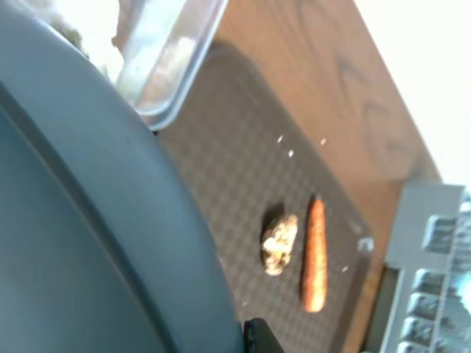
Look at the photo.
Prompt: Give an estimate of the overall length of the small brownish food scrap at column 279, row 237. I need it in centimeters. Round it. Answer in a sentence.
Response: From one end to the other, the small brownish food scrap at column 279, row 237 is roughly 6 centimetres.

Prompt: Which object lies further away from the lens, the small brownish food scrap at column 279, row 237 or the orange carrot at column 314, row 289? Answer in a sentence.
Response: Out of the small brownish food scrap at column 279, row 237 and the orange carrot at column 314, row 289, the one further from the camera is the orange carrot.

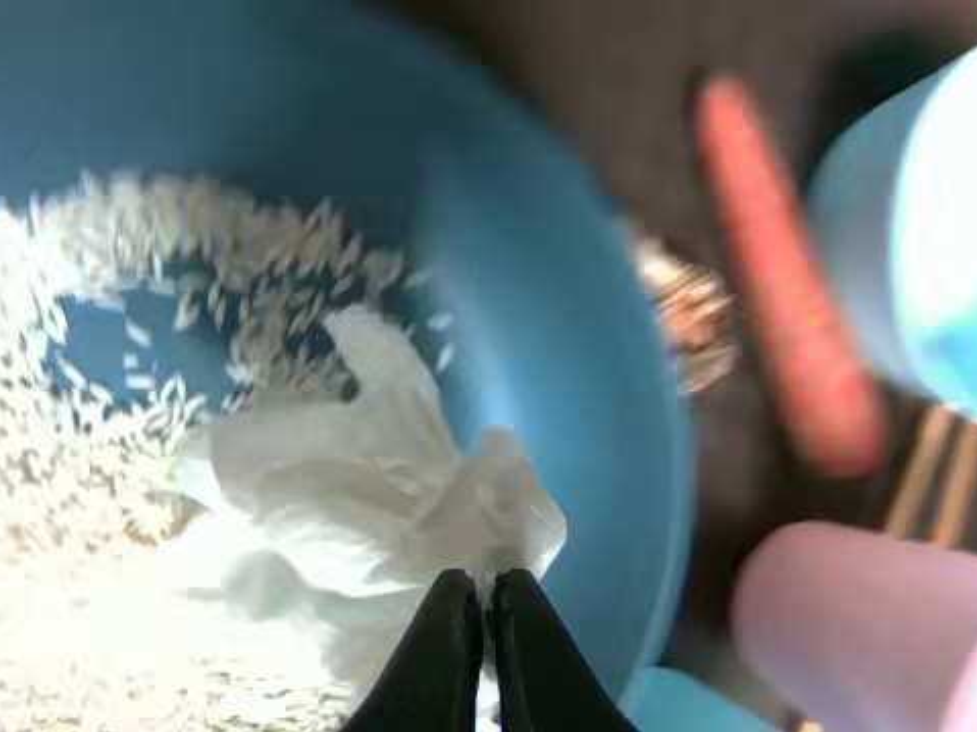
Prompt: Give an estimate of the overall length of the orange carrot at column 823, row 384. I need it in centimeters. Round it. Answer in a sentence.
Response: From one end to the other, the orange carrot at column 823, row 384 is roughly 13 centimetres.

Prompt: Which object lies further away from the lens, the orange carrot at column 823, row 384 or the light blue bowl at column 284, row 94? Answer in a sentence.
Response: Out of the orange carrot at column 823, row 384 and the light blue bowl at column 284, row 94, the one further from the camera is the orange carrot.

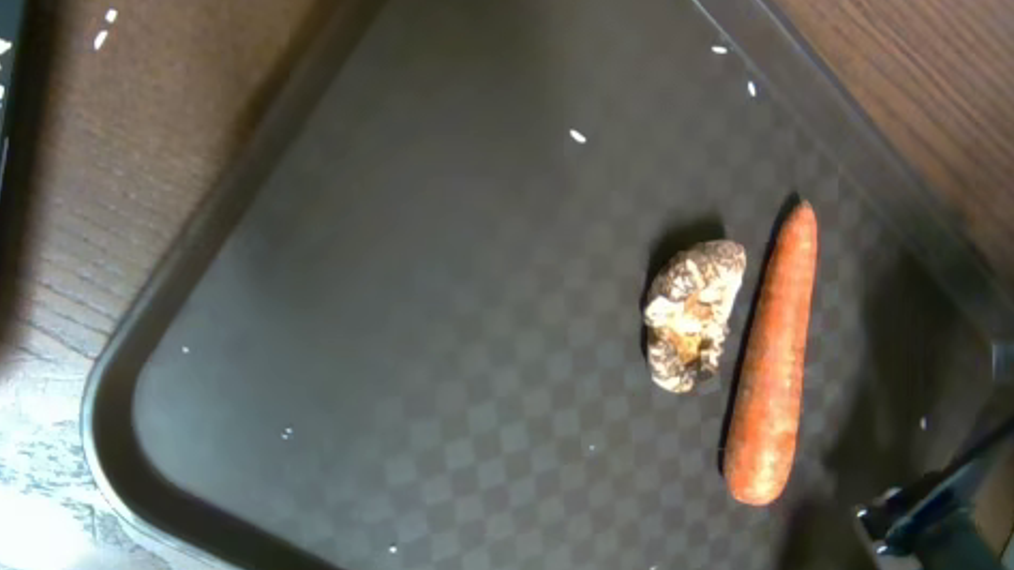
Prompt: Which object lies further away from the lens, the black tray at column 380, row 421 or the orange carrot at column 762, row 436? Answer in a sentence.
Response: Out of the black tray at column 380, row 421 and the orange carrot at column 762, row 436, the one further from the camera is the orange carrot.

